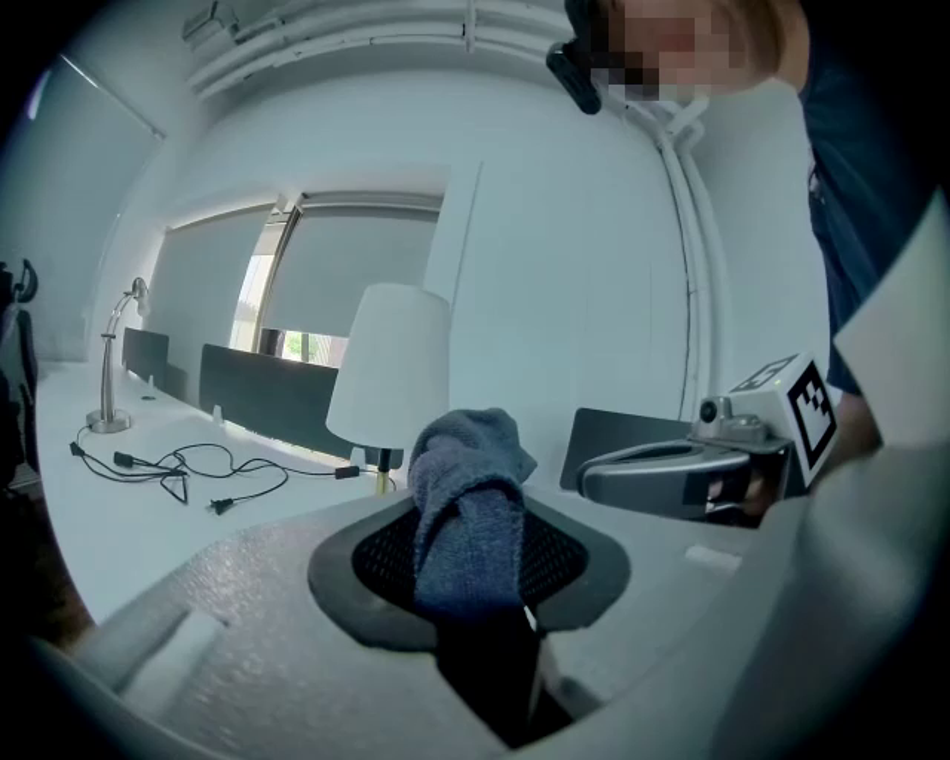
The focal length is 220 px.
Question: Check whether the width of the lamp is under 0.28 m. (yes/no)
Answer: yes

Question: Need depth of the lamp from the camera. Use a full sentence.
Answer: Relative to the camera, the lamp sits at a depth of 0.220 m.

